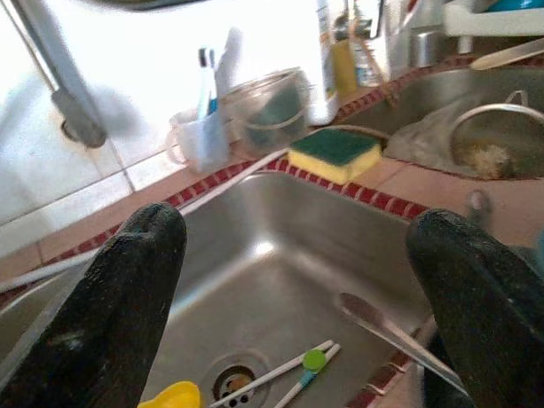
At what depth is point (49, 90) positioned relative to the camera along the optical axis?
1.296ft

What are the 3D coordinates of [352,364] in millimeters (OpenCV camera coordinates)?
(88, 176, 395)

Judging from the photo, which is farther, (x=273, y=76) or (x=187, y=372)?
(x=273, y=76)

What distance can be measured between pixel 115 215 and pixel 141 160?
86 millimetres

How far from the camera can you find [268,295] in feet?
1.627

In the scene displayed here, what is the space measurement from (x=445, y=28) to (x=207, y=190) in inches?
22.90

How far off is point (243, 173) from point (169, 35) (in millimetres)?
204

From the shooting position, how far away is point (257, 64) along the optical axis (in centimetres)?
55.7

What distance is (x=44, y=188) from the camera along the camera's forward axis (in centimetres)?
43.0

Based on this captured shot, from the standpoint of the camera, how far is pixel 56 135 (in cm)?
41.9

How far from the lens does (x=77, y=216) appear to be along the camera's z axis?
18.15 inches

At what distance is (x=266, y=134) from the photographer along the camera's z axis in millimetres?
470

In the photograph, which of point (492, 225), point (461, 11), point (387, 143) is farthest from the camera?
point (461, 11)

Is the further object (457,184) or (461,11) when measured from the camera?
(461,11)

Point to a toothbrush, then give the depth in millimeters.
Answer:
(205,87), 441 millimeters

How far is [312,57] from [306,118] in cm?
8.7

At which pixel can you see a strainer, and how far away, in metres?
(489, 147), 0.634 metres

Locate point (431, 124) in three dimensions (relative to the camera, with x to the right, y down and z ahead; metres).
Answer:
(0.290, -0.145, 0.650)

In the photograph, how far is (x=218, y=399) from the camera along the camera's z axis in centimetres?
39.4
